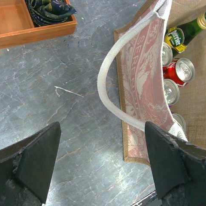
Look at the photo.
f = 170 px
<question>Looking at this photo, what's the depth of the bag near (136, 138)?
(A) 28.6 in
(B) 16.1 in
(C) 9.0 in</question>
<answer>B</answer>
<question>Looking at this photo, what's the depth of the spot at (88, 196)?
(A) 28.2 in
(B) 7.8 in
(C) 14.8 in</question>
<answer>C</answer>
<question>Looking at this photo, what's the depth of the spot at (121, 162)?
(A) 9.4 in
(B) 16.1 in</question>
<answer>B</answer>
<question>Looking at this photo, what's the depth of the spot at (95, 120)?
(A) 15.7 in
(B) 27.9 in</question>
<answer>A</answer>
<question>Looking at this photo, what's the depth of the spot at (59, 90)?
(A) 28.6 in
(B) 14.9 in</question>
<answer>B</answer>
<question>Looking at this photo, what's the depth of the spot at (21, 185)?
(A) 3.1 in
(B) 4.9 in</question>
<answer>A</answer>
